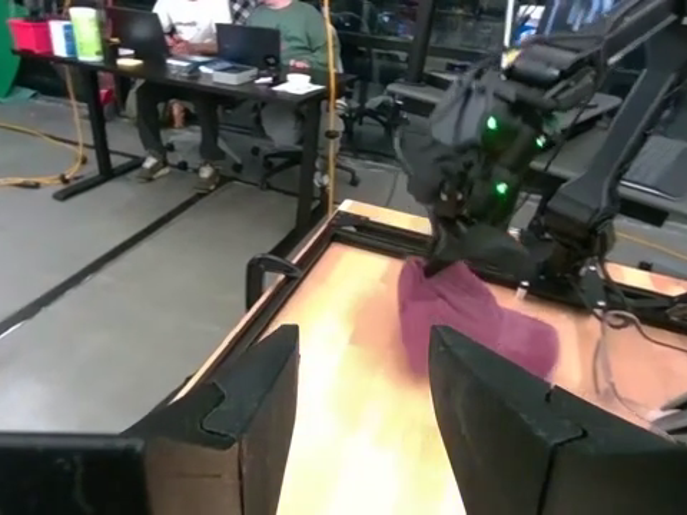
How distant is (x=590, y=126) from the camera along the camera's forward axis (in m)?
1.238

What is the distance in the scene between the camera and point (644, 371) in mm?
602

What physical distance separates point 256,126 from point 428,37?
2.090m

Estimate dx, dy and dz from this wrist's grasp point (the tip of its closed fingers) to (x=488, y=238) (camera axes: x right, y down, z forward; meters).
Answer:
(0.142, -0.040, 0.366)

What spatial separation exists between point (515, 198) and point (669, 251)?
2.794 m

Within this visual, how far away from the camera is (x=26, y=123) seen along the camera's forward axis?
335.5 centimetres

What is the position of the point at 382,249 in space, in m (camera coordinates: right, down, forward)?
(0.064, -0.013, 0.775)

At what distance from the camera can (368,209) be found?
3.020 ft

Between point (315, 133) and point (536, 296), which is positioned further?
point (315, 133)

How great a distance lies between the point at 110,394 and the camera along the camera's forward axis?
1458mm

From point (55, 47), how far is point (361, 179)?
1947 mm

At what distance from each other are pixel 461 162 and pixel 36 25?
2.422m

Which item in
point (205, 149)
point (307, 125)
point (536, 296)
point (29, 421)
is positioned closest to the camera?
point (536, 296)

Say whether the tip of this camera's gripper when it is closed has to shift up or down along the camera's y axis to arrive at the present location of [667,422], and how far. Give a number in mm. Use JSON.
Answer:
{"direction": "down", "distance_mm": 135}

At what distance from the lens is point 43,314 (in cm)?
173.9

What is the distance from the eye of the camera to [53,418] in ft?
4.437

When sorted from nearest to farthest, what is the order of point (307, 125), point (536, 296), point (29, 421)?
point (536, 296), point (29, 421), point (307, 125)

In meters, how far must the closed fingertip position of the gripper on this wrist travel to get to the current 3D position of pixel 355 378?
0.436

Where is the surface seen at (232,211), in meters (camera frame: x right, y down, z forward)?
(-0.652, -0.272, 2.677)

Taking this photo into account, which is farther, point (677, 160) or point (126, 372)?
point (126, 372)

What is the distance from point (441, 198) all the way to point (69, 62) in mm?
2288

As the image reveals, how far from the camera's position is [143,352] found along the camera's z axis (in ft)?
5.380

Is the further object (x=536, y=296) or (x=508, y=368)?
(x=536, y=296)

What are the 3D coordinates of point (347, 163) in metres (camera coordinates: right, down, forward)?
(0.020, -0.701, 3.479)

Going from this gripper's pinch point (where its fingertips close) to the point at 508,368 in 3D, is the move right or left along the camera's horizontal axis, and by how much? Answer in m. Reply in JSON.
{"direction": "right", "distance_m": 0.024}

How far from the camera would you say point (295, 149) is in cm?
301.1

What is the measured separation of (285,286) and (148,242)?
186.8cm
